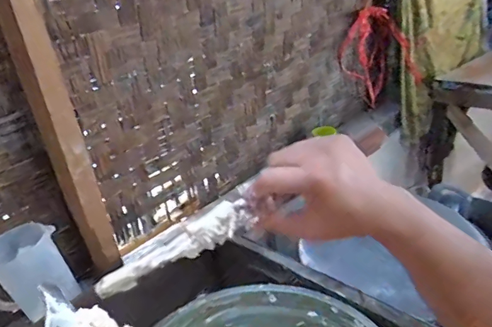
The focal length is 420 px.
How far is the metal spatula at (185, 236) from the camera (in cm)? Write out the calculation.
Opposite edges: (100, 298), (252, 198)
Real size ≈ 14.9 cm
Size in the image = √((252 − 100)² + (298 − 198)²) = 182 px
Depth = focal length × real size ÷ size in the image = 420 × 14.9 ÷ 182 = 34.4 cm
